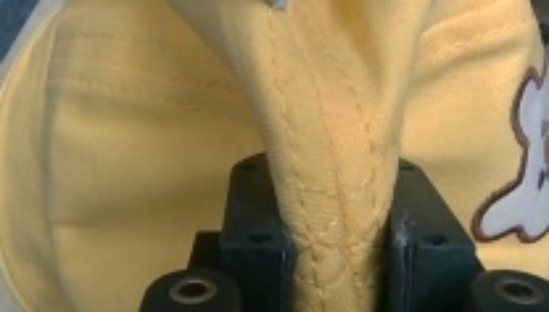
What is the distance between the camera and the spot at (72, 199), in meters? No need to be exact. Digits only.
0.15

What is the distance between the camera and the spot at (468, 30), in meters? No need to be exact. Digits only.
0.12

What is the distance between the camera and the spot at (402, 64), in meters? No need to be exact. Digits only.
0.09

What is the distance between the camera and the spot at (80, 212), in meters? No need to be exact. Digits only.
0.15

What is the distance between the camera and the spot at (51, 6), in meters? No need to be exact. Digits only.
0.54

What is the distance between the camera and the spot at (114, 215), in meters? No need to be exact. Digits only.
0.15

